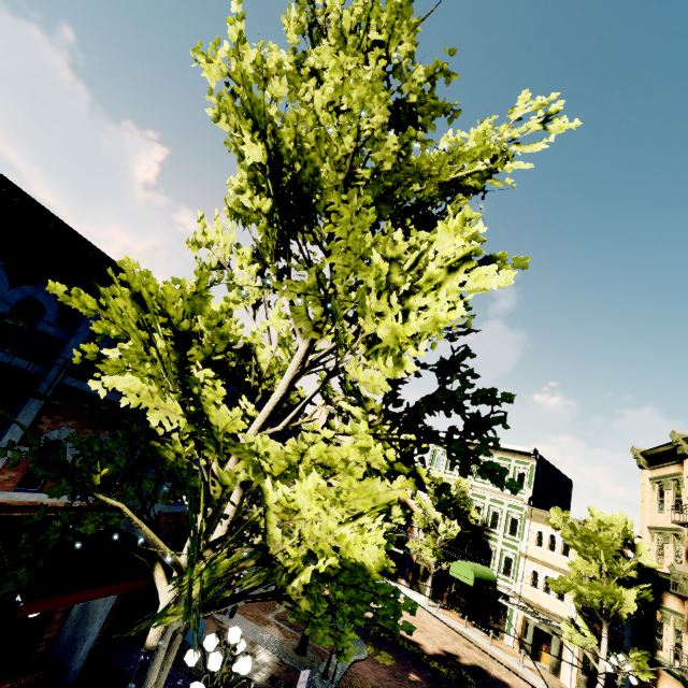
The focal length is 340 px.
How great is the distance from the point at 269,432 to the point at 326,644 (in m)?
3.19

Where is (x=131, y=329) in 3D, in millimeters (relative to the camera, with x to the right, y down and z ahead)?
(-2459, -168, 3984)

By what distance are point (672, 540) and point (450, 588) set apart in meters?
16.9

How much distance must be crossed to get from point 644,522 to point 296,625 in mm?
22350

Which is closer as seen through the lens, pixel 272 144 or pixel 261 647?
pixel 272 144

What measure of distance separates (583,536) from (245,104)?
25.9 metres

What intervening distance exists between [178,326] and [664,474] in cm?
2834

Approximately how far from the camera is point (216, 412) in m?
4.47

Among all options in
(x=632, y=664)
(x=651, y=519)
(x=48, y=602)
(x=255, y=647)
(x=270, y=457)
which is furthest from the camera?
(x=651, y=519)

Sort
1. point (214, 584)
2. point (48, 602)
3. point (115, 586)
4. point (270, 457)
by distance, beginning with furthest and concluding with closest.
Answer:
1. point (214, 584)
2. point (115, 586)
3. point (48, 602)
4. point (270, 457)

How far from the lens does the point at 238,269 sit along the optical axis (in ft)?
31.9

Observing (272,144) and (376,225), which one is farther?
(376,225)

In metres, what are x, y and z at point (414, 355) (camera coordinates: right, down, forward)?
(0.90, 0.14, 4.38)

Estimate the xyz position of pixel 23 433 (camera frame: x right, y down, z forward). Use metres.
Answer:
(-6.59, 1.84, 7.07)

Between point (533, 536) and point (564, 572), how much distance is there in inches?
119

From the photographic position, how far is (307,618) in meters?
4.96

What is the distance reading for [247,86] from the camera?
5.68 m

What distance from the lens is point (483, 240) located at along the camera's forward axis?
442 centimetres

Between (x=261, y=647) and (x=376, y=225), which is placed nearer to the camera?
(x=376, y=225)

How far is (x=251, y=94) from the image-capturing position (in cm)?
571

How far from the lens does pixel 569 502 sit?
34.6 m

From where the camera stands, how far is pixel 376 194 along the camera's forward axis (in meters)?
6.48

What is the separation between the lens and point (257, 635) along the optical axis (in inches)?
548
